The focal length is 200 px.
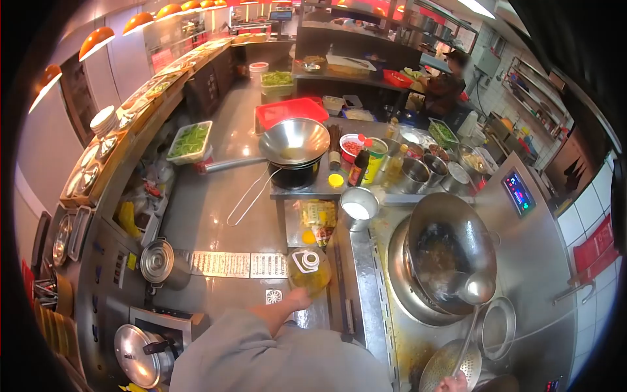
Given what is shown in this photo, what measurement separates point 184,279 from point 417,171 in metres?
1.798

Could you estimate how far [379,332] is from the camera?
20.99 inches

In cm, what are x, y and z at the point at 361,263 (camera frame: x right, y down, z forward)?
(13.4, 20.2, 66.8)

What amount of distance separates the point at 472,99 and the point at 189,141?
4513 millimetres

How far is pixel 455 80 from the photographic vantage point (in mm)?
1328

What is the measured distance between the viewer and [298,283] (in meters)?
1.228

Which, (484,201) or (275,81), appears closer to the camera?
(484,201)

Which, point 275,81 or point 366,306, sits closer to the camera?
point 366,306

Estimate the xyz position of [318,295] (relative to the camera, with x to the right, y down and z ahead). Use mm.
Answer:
(-23, 635, 1317)

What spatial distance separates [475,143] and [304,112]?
3254 mm

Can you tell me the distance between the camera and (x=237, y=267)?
142.6 cm

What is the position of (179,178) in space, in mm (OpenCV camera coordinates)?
(-1651, -311, 1910)

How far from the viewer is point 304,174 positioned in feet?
2.706

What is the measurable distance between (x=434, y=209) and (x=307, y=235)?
93.5cm

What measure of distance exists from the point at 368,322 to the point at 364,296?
8.9 cm

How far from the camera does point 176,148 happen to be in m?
1.574

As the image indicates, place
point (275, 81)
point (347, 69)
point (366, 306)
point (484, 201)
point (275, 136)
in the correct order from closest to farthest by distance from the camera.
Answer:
1. point (366, 306)
2. point (275, 136)
3. point (484, 201)
4. point (347, 69)
5. point (275, 81)

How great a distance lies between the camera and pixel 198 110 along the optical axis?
183.7 centimetres

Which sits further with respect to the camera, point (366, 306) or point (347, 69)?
point (347, 69)

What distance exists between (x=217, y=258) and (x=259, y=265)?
36.5 cm

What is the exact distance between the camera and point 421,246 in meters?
0.743

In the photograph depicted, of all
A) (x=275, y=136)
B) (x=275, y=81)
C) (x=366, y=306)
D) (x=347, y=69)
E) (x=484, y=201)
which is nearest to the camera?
(x=366, y=306)

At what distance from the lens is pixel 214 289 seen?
1276mm
